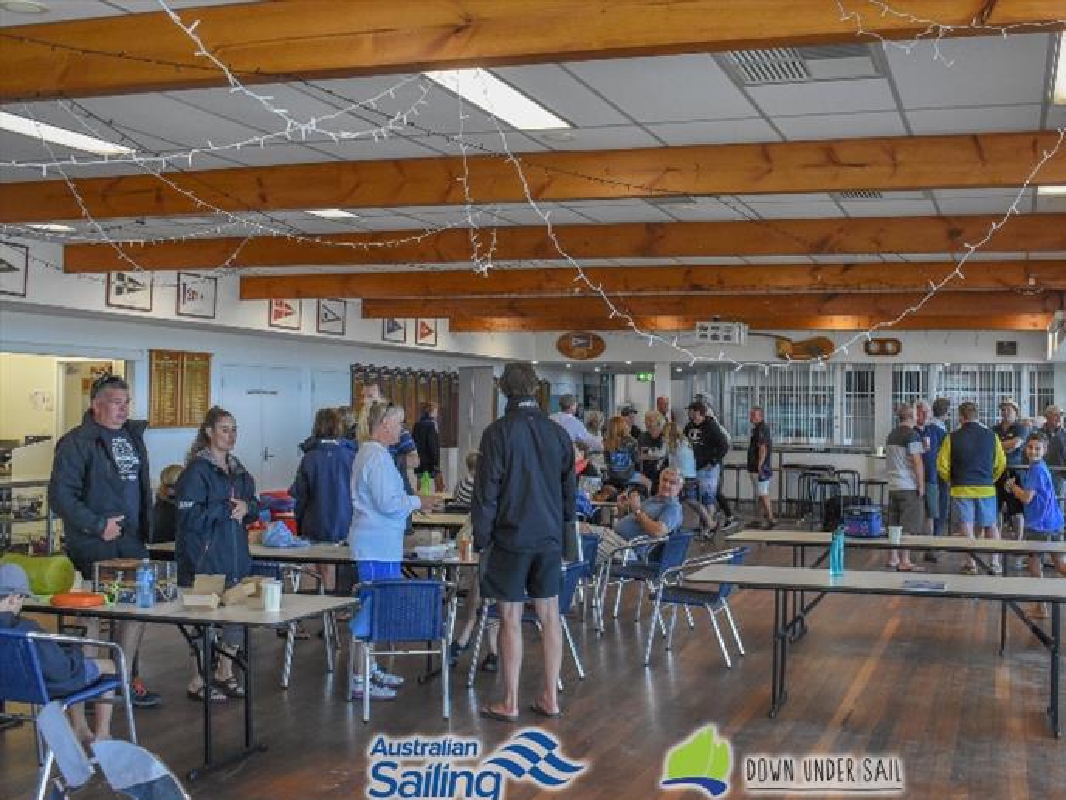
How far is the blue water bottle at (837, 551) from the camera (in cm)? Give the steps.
Opposite edges: (837, 529), (837, 576)
Actual size ≈ 22.9 cm
Size in the image = 576 - 529 = 47 px
Focal length ≈ 1250 px
Distance = focal length × actual size / size in the image = 1250 × 22.9 / 47 = 609.0 cm
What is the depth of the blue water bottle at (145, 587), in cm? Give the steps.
Opposite edges: (146, 561), (146, 608)
Actual size ≈ 19.0 cm
Size in the image = 608 - 561 = 47 px
Distance = focal length × actual size / size in the image = 1250 × 19.0 / 47 = 505.3 cm
